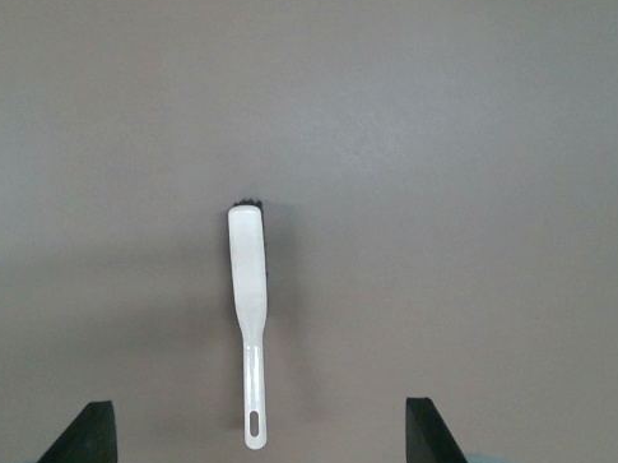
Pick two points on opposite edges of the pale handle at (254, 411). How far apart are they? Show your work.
True size ≈ 12.4 cm
Edge pixels: (252, 345), (256, 448)
Size in the image = √((256 − 252)² + (448 − 345)²) = 103 px
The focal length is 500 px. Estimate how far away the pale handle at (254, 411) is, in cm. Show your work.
Distance = focal length × true size / size in the image = 500 × 12.4 / 103 = 60.2 cm
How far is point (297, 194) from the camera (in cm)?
60.8
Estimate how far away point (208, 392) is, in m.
0.631
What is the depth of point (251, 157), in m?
0.599
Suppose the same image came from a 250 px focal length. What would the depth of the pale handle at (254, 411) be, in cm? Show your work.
Distance = focal length × true size / size in the image = 250 × 12.4 / 103 = 30.1 cm
